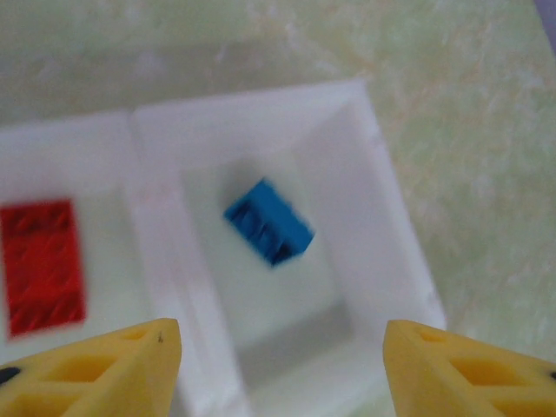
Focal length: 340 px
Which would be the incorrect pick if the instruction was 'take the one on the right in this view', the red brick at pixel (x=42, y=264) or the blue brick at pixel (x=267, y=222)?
the red brick
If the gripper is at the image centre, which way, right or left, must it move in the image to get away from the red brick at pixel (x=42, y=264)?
right
